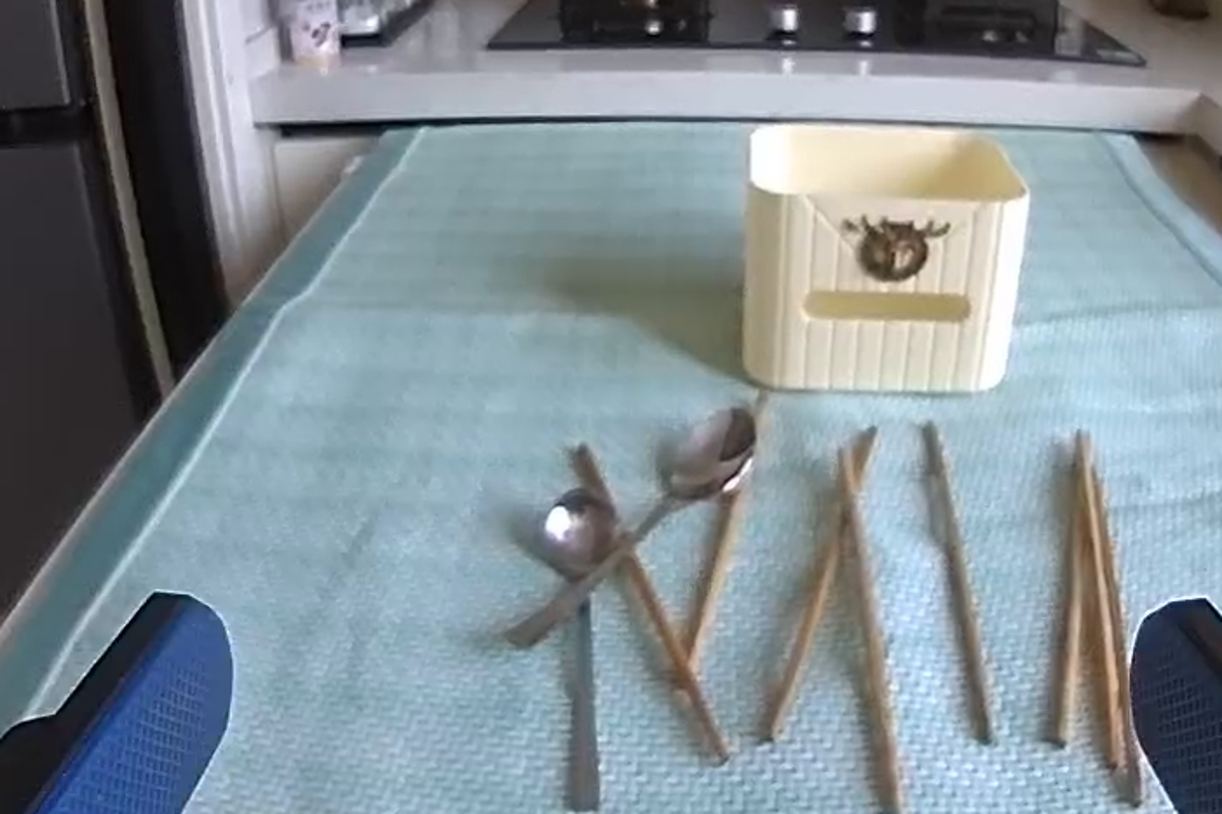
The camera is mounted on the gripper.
<question>In which direction, left or right, would the cream ribbed holder box @ (881,243) travel across the frame if it were brought toward the middle?</question>
<answer>left</answer>
<question>After a pan to centre the cream ribbed holder box @ (881,243) that goes twice as far as needed, on which side of centre does the cream ribbed holder box @ (881,243) end up, left or right?</question>
<answer>left</answer>
